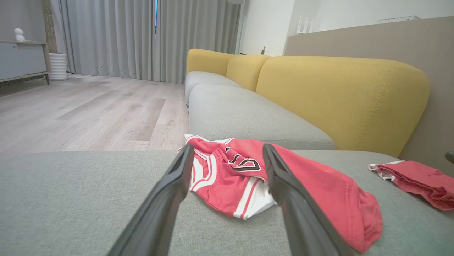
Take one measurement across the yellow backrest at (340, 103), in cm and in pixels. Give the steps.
Actual size ~ 41.4 cm
Edges: (335, 144), (346, 57)
Apparent size = sqrt((346 - 335)**2 + (144 - 57)**2) = 88 px
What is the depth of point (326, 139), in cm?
71.2
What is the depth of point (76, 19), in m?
2.598
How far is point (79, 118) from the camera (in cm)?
131.9
